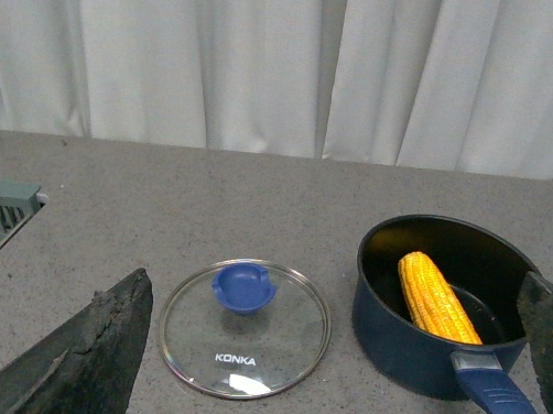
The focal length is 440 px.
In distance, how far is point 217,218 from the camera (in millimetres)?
590

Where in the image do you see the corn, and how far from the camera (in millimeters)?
[436,300], 394 millimeters

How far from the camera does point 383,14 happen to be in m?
0.60

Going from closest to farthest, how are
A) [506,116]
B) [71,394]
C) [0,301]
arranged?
[71,394]
[0,301]
[506,116]

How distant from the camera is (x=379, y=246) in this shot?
45.3 cm

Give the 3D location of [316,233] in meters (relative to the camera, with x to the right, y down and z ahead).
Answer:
(0.053, 0.035, 0.572)

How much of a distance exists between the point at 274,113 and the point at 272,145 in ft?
0.19

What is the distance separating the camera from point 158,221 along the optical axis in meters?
0.58

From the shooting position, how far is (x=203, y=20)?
0.64 m

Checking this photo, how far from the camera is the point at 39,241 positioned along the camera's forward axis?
0.54 meters

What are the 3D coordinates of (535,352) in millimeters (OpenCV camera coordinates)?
(55, 31, 90)

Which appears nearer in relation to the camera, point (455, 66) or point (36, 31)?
point (455, 66)

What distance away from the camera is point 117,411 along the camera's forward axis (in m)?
0.09

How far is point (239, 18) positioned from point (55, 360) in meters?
0.64

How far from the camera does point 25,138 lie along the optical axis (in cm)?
76.1

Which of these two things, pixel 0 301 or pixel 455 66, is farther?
pixel 455 66

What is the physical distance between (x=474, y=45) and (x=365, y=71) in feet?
0.51

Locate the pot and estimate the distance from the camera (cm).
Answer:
(425, 358), 34.7 cm

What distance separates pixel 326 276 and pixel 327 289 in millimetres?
20

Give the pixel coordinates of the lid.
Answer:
(245, 328)
